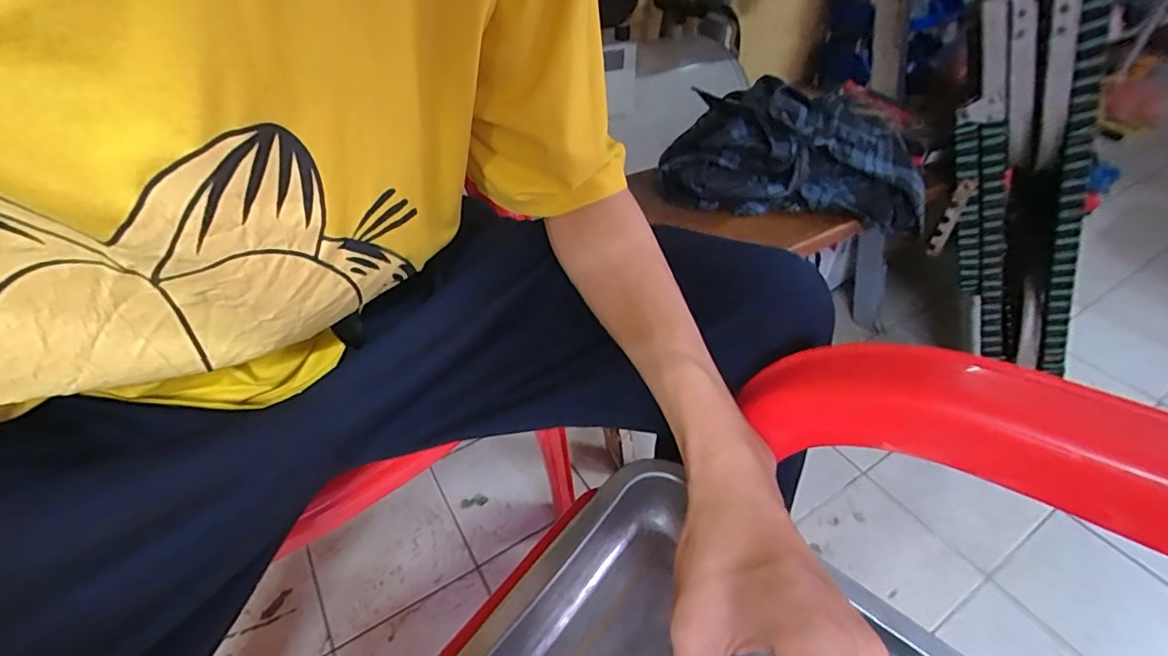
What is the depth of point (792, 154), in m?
0.606
